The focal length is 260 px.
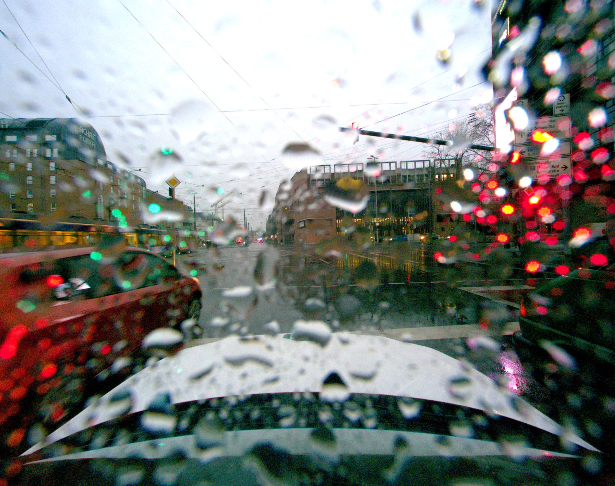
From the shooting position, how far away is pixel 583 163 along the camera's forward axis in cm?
1143

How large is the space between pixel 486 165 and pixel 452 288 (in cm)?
894

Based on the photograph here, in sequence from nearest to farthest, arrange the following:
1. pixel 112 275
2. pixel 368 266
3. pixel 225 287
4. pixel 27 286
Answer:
pixel 27 286 < pixel 112 275 < pixel 225 287 < pixel 368 266

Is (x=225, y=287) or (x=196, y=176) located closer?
(x=225, y=287)

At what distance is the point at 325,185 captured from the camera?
218 ft

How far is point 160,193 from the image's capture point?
10.2 meters

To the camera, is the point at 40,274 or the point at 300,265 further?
the point at 300,265

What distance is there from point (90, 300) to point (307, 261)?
66252 millimetres

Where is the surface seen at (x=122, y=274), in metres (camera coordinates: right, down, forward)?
(-2.17, 0.37, 2.97)

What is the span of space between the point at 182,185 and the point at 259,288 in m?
5.97

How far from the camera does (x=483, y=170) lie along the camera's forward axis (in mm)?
13208

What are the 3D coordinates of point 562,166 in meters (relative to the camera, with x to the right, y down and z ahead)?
(11.61, -3.43, 11.94)

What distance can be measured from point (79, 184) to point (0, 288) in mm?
68711

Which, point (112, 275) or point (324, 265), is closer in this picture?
point (112, 275)

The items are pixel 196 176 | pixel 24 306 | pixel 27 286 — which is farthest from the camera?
pixel 196 176

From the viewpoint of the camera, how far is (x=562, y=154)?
11.9 m

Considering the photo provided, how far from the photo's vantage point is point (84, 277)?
9.15 feet

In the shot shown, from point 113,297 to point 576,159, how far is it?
1706cm

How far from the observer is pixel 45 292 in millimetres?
2129

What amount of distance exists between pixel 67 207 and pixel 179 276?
220ft

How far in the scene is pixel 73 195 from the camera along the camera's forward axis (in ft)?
168

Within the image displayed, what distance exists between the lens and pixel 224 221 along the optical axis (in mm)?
11390

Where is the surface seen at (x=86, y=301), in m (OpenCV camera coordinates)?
(-2.19, 0.57, 2.50)
